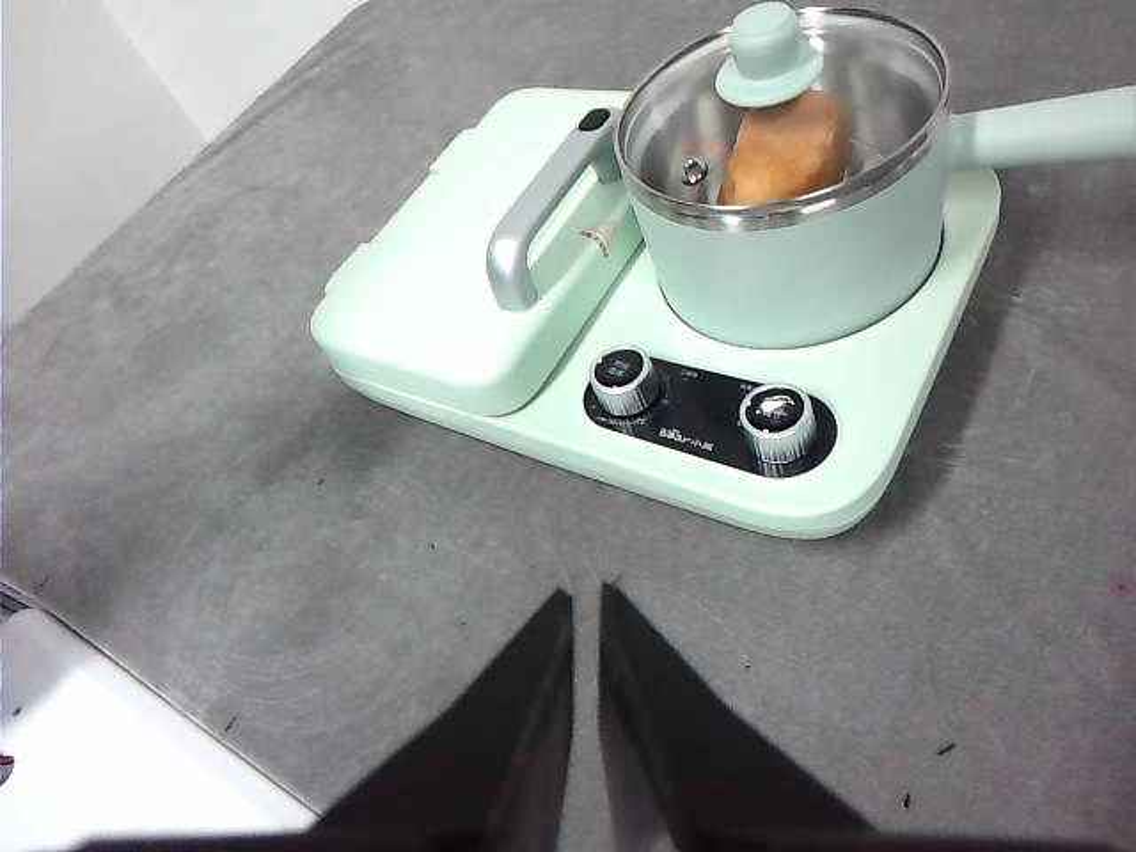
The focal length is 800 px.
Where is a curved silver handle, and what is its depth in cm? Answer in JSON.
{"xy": [513, 238], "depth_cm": 42.3}
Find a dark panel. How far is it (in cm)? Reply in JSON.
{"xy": [710, 418], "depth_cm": 39.7}
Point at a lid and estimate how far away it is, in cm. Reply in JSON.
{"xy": [781, 112], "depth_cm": 38.0}
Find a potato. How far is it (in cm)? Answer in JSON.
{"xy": [788, 151], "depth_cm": 37.4}
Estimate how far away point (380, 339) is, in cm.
46.2
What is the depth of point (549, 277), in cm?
44.3
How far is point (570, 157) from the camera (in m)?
0.45
